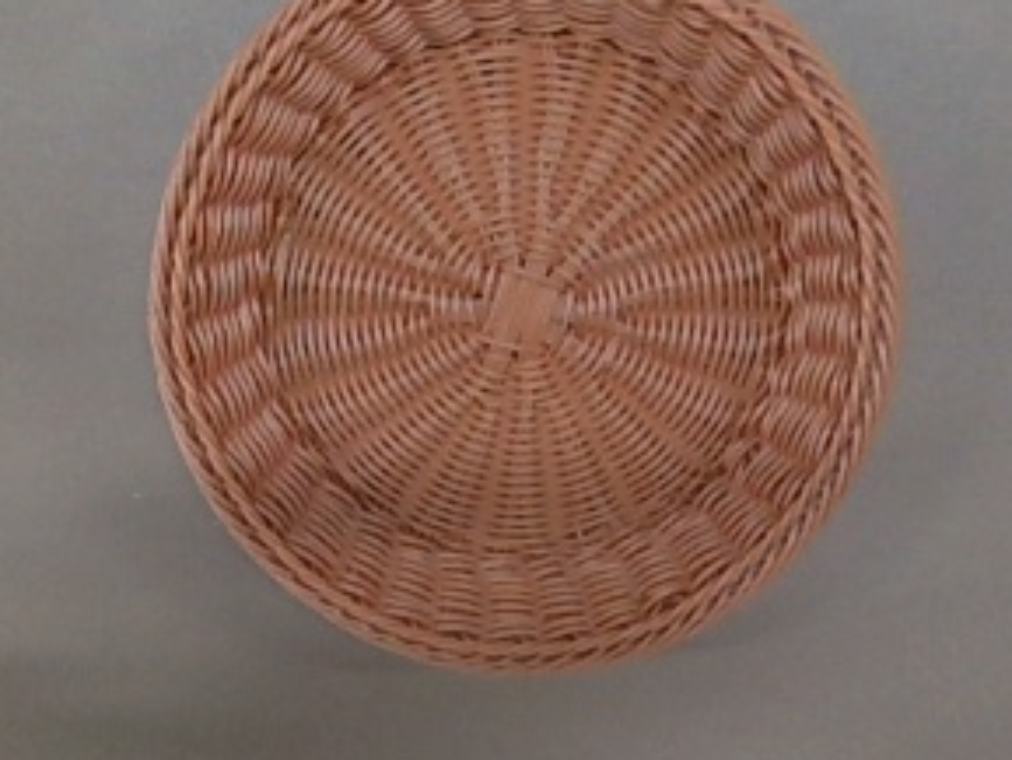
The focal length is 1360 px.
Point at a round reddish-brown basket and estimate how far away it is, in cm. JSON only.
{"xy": [530, 257], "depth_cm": 56.1}
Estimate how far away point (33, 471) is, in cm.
60.4
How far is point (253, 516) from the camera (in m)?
0.555
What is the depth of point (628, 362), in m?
0.575
